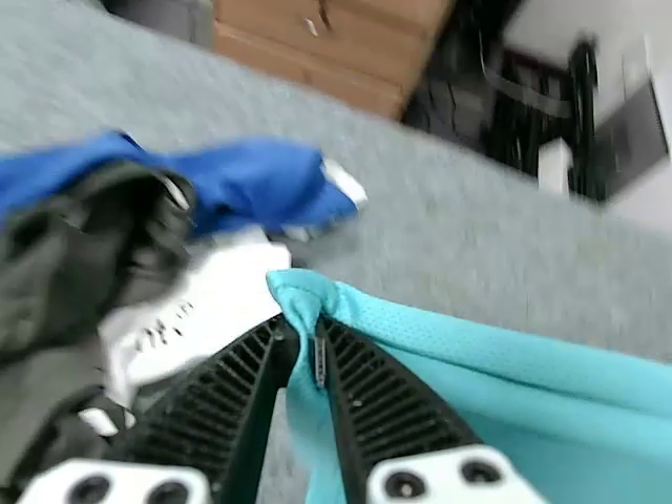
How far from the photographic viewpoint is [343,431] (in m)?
0.091

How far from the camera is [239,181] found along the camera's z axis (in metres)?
0.366

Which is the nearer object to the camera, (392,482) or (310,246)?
(392,482)

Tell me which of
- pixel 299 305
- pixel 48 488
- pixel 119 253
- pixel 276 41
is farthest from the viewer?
pixel 276 41

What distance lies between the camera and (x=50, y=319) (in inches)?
11.09

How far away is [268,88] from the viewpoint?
0.492 m

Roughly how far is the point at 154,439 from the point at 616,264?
455 mm

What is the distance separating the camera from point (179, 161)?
400 mm

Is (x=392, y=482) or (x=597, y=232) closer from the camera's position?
(x=392, y=482)

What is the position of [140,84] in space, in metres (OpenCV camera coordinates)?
(-0.180, -0.159, 0.471)

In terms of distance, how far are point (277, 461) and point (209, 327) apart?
0.104 meters

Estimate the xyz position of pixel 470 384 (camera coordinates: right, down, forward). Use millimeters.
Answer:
(44, 41, 142)

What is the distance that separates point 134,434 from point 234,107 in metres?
0.425

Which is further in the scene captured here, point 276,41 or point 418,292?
point 276,41

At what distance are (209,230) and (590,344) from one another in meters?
0.320

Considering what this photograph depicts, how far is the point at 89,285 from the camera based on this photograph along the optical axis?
30.3 cm

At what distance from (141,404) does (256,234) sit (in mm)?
149

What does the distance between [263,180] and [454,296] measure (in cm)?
18.2

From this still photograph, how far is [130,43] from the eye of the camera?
498mm

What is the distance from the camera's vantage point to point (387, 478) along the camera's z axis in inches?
2.88

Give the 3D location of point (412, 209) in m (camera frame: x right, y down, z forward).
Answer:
(0.081, -0.033, 0.435)

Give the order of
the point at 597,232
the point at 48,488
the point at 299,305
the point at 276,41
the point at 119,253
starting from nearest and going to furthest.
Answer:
the point at 48,488
the point at 299,305
the point at 119,253
the point at 597,232
the point at 276,41

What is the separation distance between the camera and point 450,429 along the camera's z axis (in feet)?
0.286
